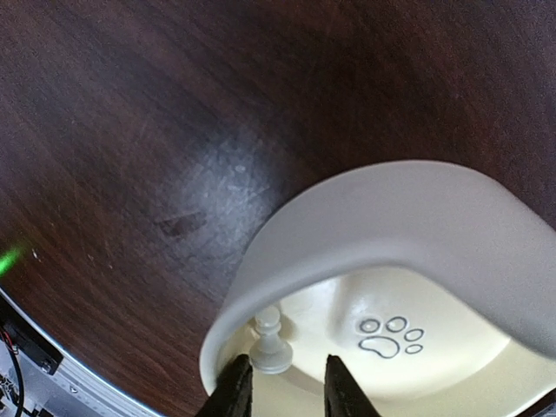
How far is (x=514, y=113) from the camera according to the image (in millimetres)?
63

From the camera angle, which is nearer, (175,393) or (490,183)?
(490,183)

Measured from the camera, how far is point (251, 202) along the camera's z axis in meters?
0.09

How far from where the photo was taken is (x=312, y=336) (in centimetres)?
10.0

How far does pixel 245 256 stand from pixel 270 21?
6.9 cm

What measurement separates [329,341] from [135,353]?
0.398 ft

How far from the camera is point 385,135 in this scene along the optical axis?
73mm

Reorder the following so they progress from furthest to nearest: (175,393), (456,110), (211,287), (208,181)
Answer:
1. (175,393)
2. (211,287)
3. (208,181)
4. (456,110)

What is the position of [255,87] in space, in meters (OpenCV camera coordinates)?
(-0.008, -0.034, 0.072)

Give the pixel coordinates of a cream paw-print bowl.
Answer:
(391, 217)

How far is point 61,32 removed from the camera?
6.6 centimetres

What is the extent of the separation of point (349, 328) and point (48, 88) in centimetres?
14.3

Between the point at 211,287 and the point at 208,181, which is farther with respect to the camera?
the point at 211,287

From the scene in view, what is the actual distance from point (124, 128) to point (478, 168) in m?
0.11

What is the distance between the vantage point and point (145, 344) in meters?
0.14

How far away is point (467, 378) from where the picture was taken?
0.10 meters

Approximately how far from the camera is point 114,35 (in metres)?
0.07

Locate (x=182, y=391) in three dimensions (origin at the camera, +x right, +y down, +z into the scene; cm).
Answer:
(-6.8, 11.6, 16.2)
